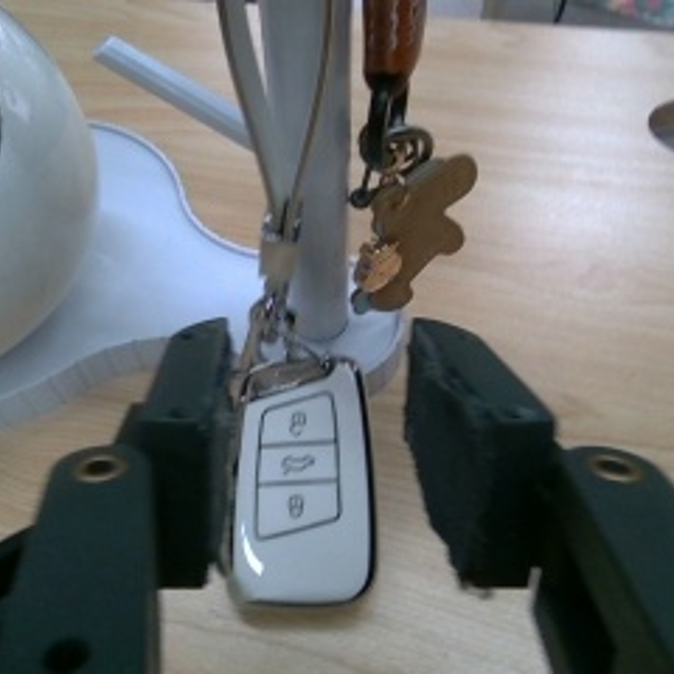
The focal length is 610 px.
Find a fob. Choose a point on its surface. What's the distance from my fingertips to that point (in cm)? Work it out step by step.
Where the fingertips would meet: pixel (318, 383), depth ≈ 11.2 cm
Fob: pixel (304, 518), depth ≈ 15.8 cm
Ahead = object depth − fingertip depth = 15.8 − 11.2 = 4.6 cm
Right of the fingertips ≈ 0.0 cm
Down from the fingertips ≈ 3.8 cm
Distance = √(ahead² + right² + down²) = √(4.6² + 0.0² + 3.8²) = 6.0 cm
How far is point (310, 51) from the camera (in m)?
0.13
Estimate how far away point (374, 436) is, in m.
0.20
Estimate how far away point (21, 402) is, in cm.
20.6
